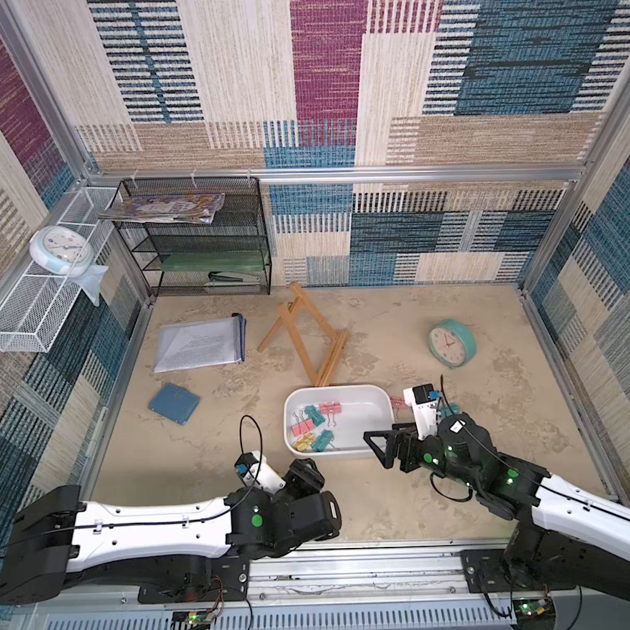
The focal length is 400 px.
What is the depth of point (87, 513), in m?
0.452
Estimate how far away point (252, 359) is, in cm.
106.7
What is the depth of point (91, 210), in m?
0.936
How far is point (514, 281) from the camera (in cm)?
126.2
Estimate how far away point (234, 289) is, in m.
1.131
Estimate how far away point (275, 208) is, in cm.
104.8
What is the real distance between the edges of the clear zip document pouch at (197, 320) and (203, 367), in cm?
16.4
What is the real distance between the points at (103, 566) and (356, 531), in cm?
49.7
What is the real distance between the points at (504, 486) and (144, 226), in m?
1.004
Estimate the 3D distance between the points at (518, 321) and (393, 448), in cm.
68.8
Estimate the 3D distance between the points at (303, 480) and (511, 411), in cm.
57.2
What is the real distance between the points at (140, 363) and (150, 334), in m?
0.097
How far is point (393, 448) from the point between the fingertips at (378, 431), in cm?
10.1
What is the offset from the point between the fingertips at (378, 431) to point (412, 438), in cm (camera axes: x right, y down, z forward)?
4.3, -1.6, -10.2
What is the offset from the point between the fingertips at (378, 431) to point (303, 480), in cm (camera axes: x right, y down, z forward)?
-14.2, 5.8, -9.3
